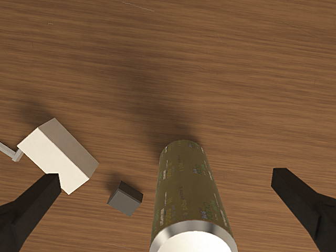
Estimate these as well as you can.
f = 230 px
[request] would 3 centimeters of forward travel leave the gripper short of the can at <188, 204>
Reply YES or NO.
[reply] NO
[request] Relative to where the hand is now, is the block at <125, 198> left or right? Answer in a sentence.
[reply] For alignment with the block at <125, 198>, the direction of travel is left.
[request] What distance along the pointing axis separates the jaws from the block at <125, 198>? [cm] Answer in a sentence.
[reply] The along-axis distance from the fingertips to the block at <125, 198> works out to 11.7 centimeters.
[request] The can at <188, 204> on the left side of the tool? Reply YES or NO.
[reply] NO
